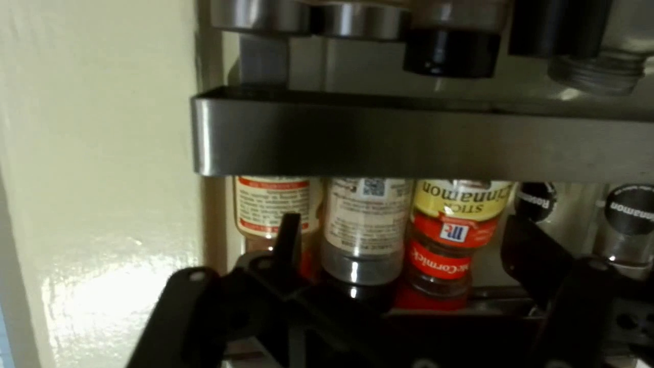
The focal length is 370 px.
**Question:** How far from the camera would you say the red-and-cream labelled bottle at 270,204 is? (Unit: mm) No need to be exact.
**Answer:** It's about 166 mm away.

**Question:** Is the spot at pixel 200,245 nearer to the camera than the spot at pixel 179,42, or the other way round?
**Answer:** The spot at pixel 179,42 sits closer.

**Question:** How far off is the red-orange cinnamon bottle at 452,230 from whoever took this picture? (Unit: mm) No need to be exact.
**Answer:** The red-orange cinnamon bottle at 452,230 sits about 175 mm away.

